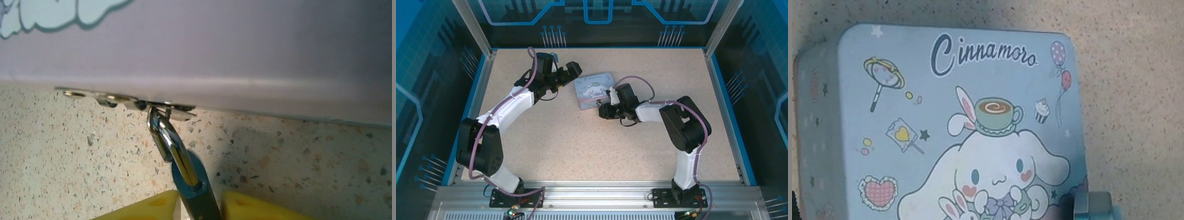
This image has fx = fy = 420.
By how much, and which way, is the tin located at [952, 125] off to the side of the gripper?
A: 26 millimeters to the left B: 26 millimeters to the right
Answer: A
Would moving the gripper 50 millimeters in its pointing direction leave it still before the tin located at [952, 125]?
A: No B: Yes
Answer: B
